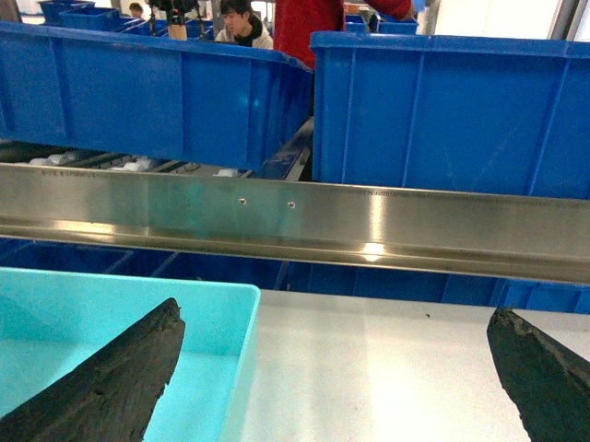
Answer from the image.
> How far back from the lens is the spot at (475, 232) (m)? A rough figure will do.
0.41 m
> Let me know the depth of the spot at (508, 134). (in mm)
374 mm
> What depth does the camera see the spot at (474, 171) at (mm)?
393 mm
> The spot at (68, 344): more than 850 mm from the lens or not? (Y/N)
N
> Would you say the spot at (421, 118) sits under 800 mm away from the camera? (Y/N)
Y
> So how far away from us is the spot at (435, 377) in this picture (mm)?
397 mm
